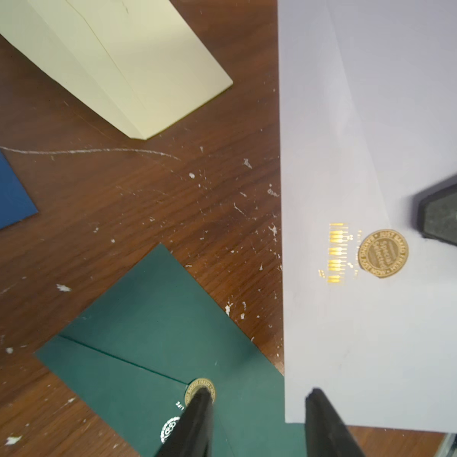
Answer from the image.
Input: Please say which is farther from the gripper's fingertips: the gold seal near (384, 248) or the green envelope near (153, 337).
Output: green envelope
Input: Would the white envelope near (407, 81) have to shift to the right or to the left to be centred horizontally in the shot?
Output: left
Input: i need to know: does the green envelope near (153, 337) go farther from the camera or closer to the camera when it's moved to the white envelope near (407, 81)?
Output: closer
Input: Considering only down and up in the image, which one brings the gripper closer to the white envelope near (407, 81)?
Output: up
